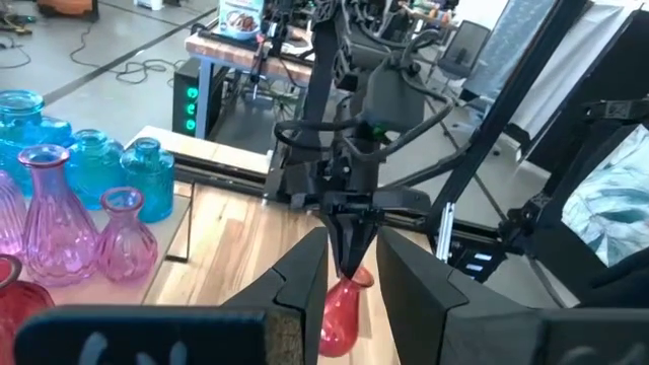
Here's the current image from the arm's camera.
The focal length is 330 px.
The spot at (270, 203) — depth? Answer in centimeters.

roughly 76.7 cm

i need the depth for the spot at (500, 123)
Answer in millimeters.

roughly 666 mm

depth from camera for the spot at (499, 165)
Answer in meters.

roughly 3.702 m

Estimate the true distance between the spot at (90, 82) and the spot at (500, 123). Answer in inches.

roughly 114.9 in

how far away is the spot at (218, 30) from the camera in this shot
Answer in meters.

roughly 1.692 m

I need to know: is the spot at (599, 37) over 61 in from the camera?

yes

